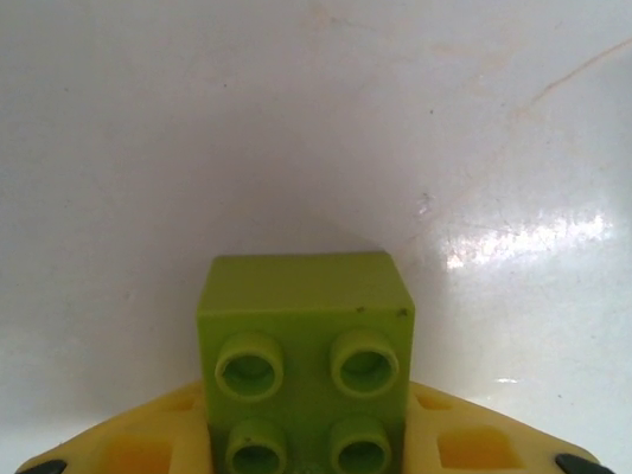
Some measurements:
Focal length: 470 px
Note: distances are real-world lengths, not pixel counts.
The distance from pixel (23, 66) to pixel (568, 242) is 9.4 cm.
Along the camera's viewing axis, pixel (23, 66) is 6.7 cm out.
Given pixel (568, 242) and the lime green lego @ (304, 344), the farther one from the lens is pixel (568, 242).
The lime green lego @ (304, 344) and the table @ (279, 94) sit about 3.8 cm from each other.
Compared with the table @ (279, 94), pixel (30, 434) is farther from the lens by 2.3 cm.
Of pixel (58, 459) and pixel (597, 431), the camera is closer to pixel (58, 459).
